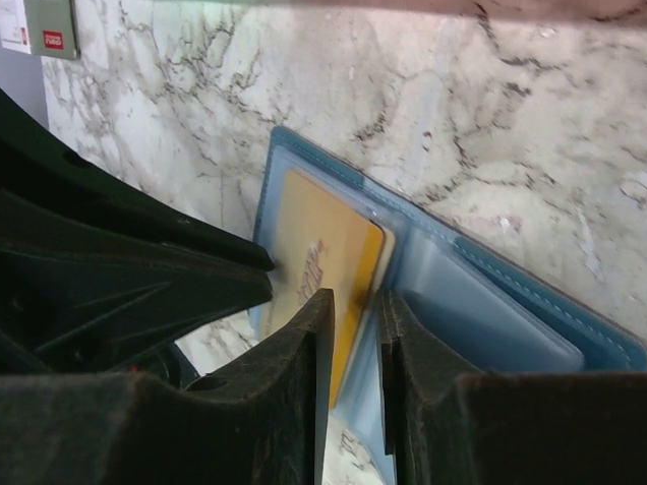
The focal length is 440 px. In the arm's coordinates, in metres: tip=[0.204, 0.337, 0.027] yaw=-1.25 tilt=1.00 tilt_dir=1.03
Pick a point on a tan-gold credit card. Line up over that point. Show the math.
Tan-gold credit card: pixel (327, 246)
Going straight down, the gripper lands at: (369, 294)
Gap right in the image ≈ -0.022 m
Gap up in the image ≈ 0.014 m
Image right, in the arm's axes = (cos(yaw), sin(yaw)) = (cos(-1.25), sin(-1.25)) = (0.315, -0.949)
Image up, in the arm's axes = (-sin(yaw), cos(yaw)) = (0.949, 0.315)
Move = gap right × image right + gap up × image up = -0.022 × (0.315, -0.949) + 0.014 × (0.949, 0.315) = (0.006, 0.025) m
New position = tip + move = (0.204, 0.337) + (0.006, 0.025) = (0.210, 0.362) m
Distance to move = √(0.006² + 0.025²) = 0.026 m
Lined up before the move (within 0.02 m)? 0.026 ≥ 0.02, so no
